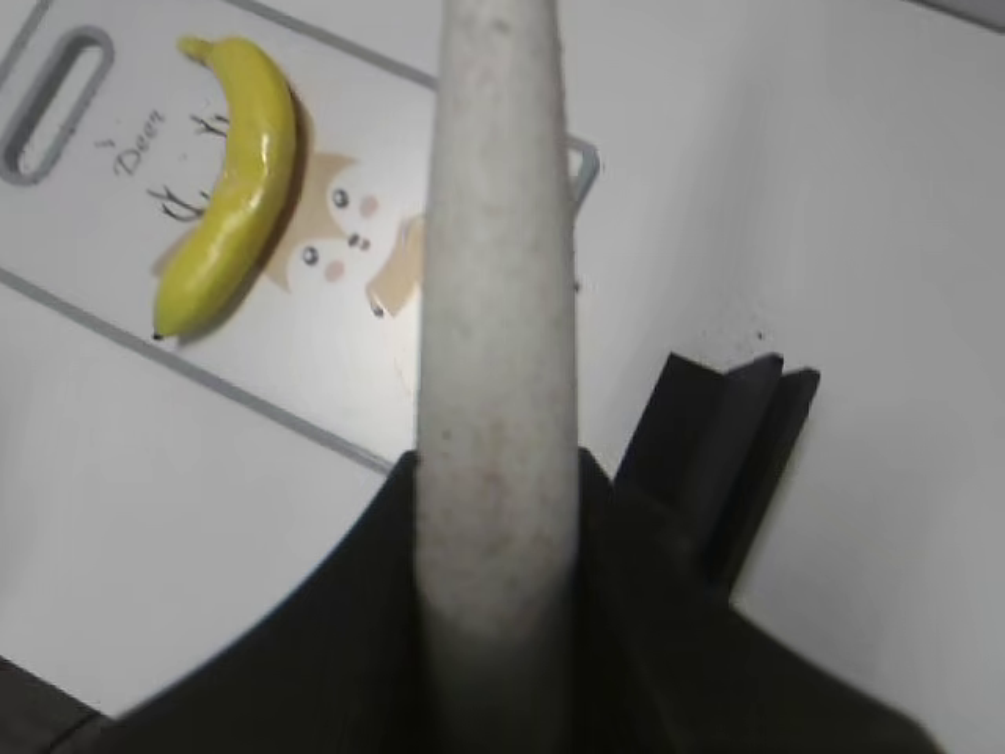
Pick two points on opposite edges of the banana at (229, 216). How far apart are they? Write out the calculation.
Physical size ≈ 16.2 cm
Opposite edges: (220, 322), (246, 40)
Apparent size = √((246 - 220)² + (322 - 40)²) = 283 px
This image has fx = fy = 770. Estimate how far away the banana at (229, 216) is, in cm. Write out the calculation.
Distance from the camera = focal length · physical size / apparent size = 770 · 16.2 / 283 = 44.1 cm
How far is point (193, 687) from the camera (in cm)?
6.3
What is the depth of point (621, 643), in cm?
7.0
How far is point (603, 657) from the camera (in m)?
0.074
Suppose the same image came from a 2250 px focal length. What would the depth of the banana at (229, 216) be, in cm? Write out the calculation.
Distance from the camera = focal length · physical size / apparent size = 2250 · 16.2 / 283 = 128.8 cm
